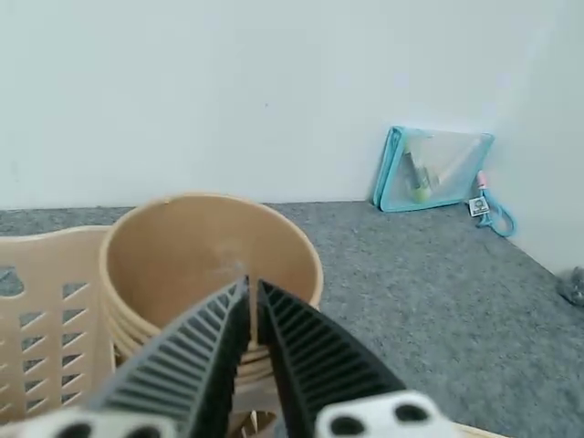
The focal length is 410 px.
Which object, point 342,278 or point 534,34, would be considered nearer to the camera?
point 342,278

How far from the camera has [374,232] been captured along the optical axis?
1.756 feet

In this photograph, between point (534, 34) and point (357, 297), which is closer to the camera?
point (357, 297)

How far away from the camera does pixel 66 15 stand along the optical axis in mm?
345

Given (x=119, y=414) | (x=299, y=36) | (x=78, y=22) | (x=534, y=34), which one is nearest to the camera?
(x=119, y=414)

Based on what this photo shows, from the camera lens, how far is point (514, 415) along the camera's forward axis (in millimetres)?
354

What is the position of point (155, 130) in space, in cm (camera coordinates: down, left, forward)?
(-9.5, 14.0, 42.8)

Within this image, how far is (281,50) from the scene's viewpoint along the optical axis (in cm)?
44.6

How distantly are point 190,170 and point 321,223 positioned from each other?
0.568 ft

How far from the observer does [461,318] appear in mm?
446

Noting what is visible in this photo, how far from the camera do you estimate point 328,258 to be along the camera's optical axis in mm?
470

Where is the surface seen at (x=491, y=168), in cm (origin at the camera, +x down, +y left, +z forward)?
(-9.2, -34.5, 71.1)

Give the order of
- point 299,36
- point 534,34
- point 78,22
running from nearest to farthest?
1. point 78,22
2. point 299,36
3. point 534,34

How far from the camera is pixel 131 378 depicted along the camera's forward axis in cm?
8.5

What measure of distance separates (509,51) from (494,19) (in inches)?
2.89

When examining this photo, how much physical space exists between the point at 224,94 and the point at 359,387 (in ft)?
1.333

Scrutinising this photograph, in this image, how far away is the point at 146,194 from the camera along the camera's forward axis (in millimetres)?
464

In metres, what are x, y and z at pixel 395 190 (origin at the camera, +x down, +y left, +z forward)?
(-0.048, -0.159, 0.626)

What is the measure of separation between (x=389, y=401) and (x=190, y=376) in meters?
0.041

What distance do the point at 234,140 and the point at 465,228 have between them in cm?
36.6

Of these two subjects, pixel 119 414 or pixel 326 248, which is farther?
pixel 326 248

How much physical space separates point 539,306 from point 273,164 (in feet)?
1.208

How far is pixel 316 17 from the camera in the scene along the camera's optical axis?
446 millimetres
